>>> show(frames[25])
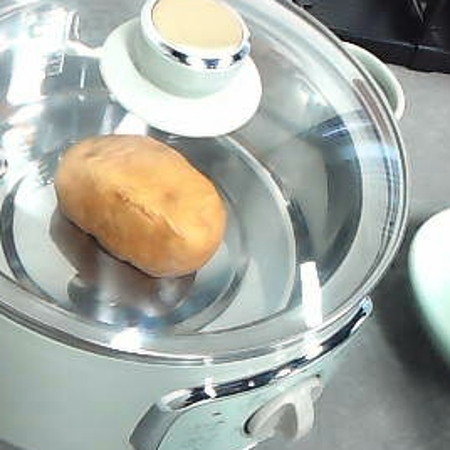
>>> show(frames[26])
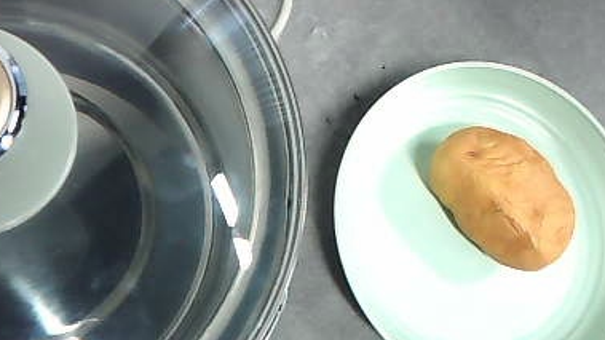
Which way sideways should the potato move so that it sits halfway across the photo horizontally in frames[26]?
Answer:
Left
